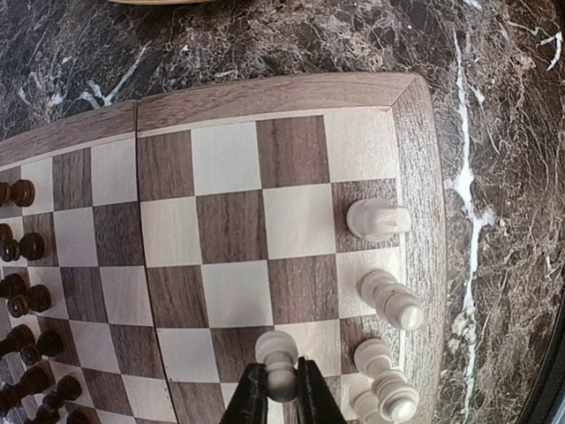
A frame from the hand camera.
- What is the Euclidean distance between the cream-white pawn near (280, 364) and the surface at (287, 126), in mm? Roughly is fine.
= 95
- What is the Euclidean distance between the surface at (470, 13) and the surface at (22, 306), in mm? Roughly is fine.
= 327
- What is the Euclidean distance between the surface at (407, 45) and the surface at (342, 399), in mm? Roughly is fine.
= 200
- What is the Euclidean distance between the surface at (429, 109) and the surface at (48, 291), in mm? Roughly is fine.
= 225
- How far away does the cream-white pawn near (280, 364) sit from the point where this was shot, in mm? Roughly is fine.
= 87
